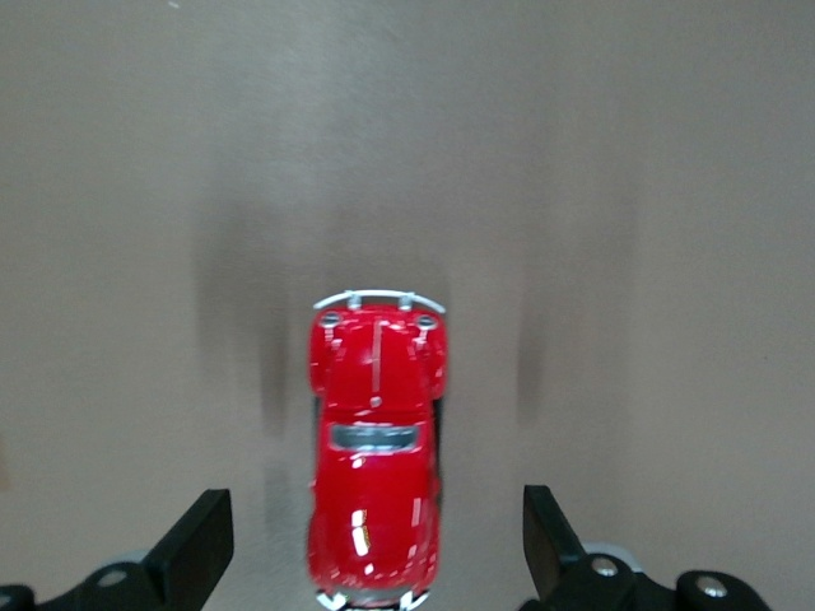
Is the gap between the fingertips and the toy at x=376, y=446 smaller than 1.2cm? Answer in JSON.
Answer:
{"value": false}
